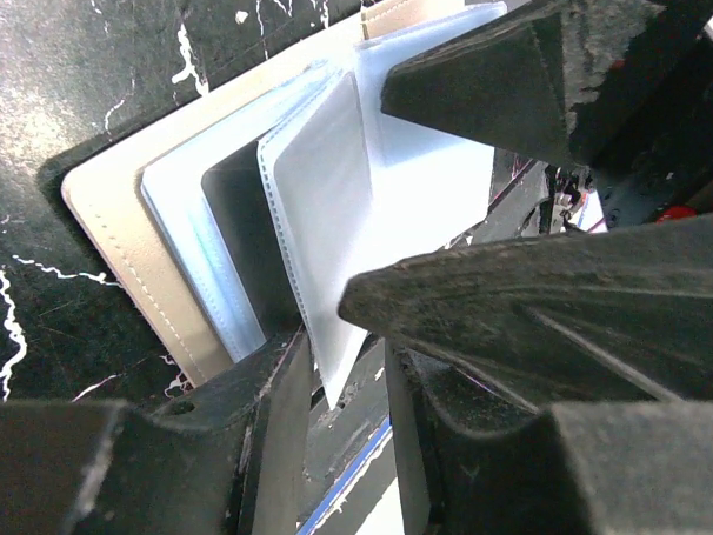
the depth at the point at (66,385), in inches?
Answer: 4.2 in.
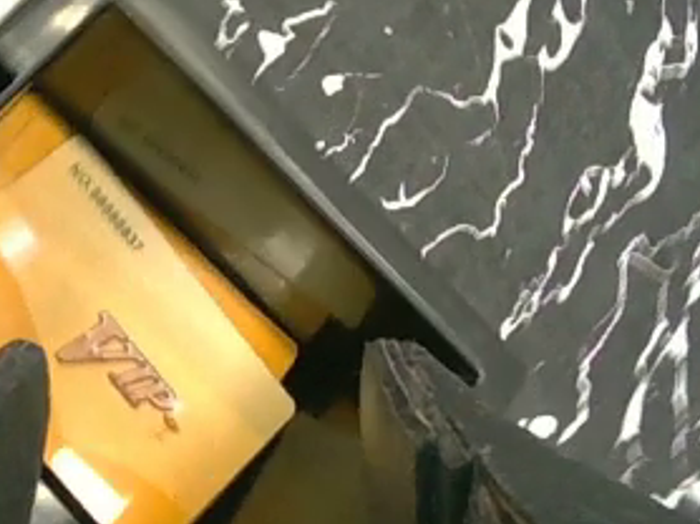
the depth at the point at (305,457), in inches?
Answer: 8.8 in.
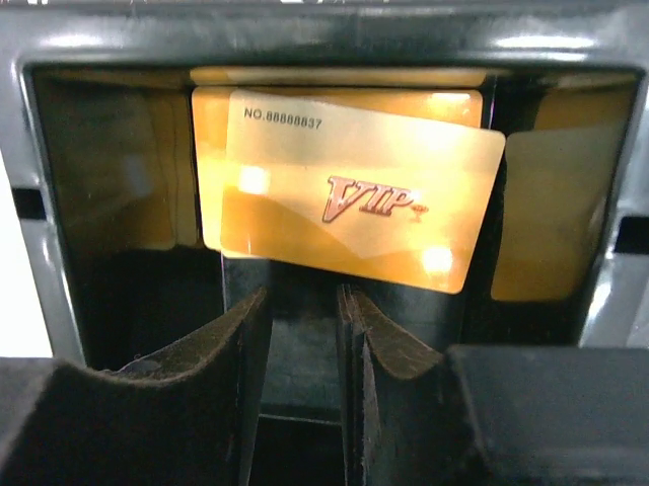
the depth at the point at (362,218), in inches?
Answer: 5.0 in.
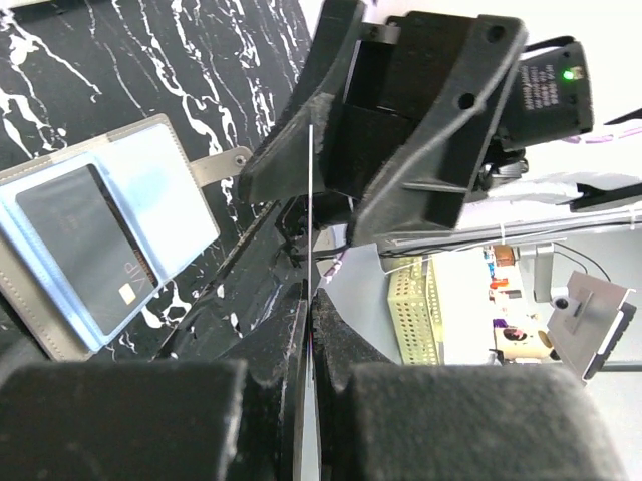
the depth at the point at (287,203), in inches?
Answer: 18.7 in.
